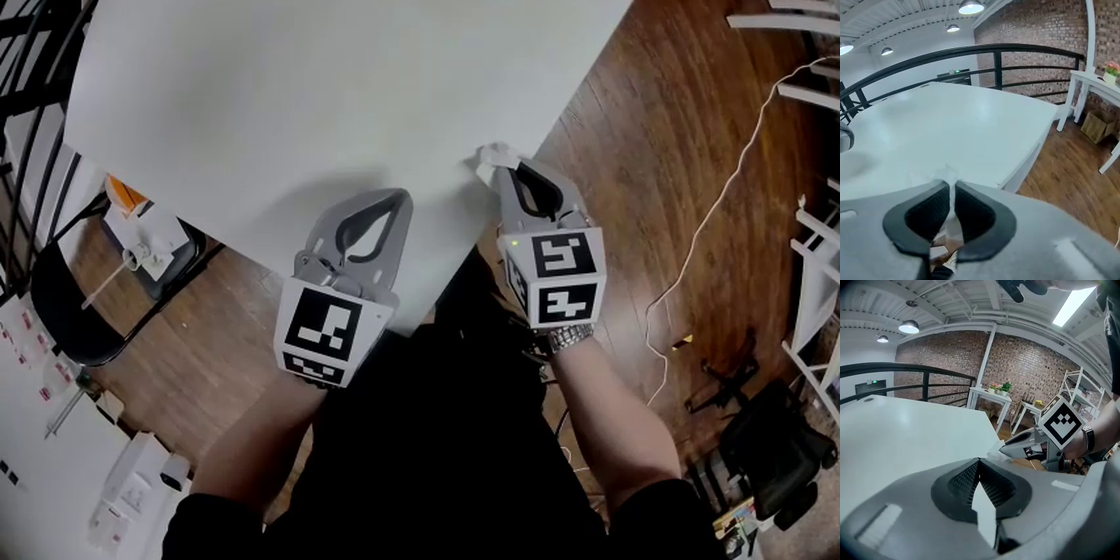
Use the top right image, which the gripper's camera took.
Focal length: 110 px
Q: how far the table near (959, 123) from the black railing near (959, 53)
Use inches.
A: They're about 33.7 inches apart.
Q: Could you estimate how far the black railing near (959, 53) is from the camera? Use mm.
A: Around 713 millimeters.
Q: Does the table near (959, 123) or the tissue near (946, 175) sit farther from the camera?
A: Looks like the table.
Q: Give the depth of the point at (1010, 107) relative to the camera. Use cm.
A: Roughly 25.8 centimeters from the viewpoint.
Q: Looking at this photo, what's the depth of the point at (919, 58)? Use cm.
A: Roughly 61.4 centimeters from the viewpoint.
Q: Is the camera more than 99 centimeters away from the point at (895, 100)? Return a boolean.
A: false
